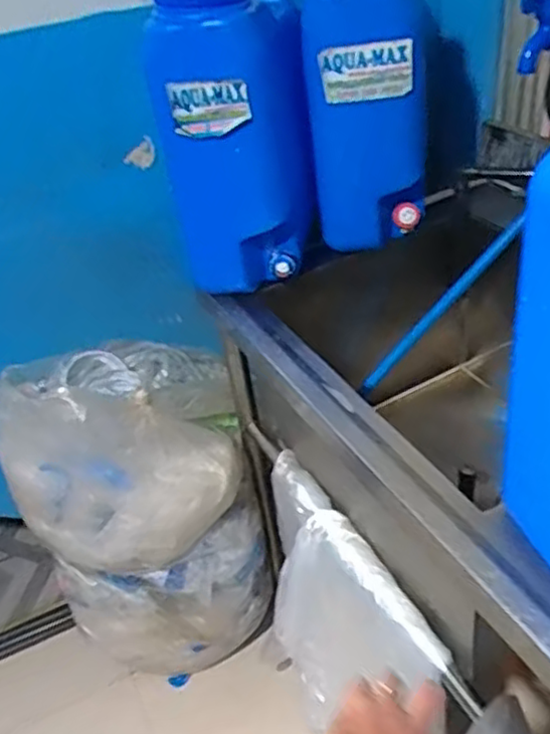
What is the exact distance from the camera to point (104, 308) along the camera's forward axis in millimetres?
1319

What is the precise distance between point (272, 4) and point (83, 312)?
64.0cm

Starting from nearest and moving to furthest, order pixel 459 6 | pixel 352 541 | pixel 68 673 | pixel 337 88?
pixel 337 88 < pixel 352 541 < pixel 459 6 < pixel 68 673

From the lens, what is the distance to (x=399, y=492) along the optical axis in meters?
0.725

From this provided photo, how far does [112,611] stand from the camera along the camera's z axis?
130.9 cm

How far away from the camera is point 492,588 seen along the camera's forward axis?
0.621m

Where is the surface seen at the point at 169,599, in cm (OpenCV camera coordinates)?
(-19.0, 42.1, 126.4)

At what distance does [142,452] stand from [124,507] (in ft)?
0.294

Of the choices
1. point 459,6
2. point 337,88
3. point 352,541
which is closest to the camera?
point 337,88

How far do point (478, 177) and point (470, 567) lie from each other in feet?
2.401

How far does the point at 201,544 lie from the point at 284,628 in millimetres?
212

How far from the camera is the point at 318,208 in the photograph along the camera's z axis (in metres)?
1.090

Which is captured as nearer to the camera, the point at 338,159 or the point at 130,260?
the point at 338,159

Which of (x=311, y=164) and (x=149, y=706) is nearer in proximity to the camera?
(x=311, y=164)

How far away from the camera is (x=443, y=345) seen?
52.69 inches

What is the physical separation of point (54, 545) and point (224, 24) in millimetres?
872

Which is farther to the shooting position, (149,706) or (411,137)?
(149,706)

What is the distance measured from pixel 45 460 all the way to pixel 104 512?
4.87 inches

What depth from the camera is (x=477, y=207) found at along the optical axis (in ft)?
3.960

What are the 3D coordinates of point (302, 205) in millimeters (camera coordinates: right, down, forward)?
(41, -241, 1028)

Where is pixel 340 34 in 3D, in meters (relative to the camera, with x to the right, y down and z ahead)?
(0.089, -0.451, 0.926)

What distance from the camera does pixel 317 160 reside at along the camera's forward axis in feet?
3.409

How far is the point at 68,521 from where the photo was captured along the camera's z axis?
1.158 metres
